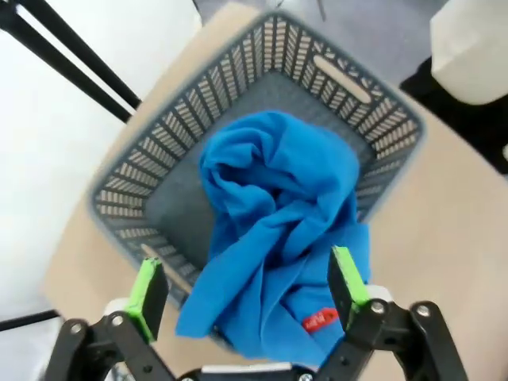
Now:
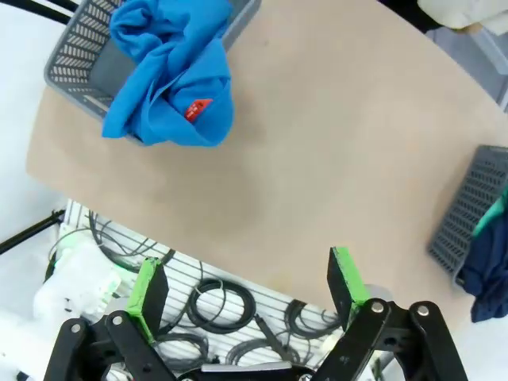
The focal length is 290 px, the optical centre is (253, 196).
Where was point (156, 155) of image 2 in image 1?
hidden
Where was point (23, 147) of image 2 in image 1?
[43, 240]
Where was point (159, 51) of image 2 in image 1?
[277, 222]
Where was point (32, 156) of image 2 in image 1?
[53, 279]
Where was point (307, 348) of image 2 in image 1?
out of view
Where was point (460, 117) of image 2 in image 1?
out of view
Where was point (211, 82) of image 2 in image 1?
hidden
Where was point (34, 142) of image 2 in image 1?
[59, 263]
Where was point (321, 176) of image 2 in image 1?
hidden
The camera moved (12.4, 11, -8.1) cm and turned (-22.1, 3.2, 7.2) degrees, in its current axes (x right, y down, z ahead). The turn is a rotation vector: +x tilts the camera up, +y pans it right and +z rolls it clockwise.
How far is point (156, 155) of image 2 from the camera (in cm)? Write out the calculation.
Match in image 1: hidden, so can't triangulate
Estimated depth ≈ 48.5 cm
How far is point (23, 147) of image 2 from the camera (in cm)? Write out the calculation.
Match in image 1: (43, 240)
Lens distortion: too large to triangulate
Estimated depth ≈ 72.5 cm
